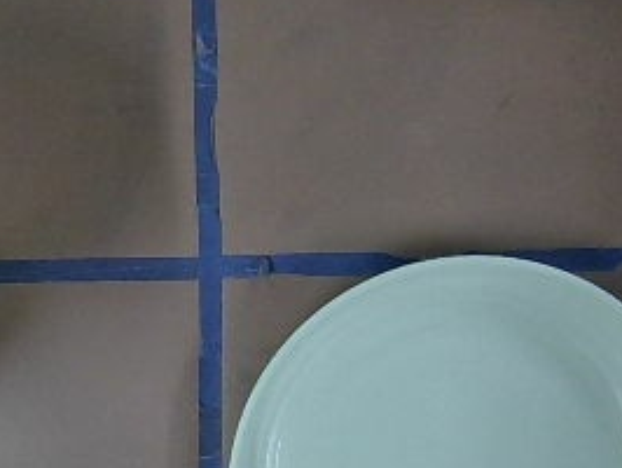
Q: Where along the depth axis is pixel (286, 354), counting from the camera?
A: 455 millimetres
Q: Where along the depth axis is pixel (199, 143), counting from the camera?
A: 466 millimetres
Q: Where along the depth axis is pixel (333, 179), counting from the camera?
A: 473 millimetres
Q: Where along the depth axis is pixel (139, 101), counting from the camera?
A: 462 millimetres
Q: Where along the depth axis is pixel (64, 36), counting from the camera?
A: 457 millimetres
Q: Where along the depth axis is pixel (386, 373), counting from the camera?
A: 471 millimetres
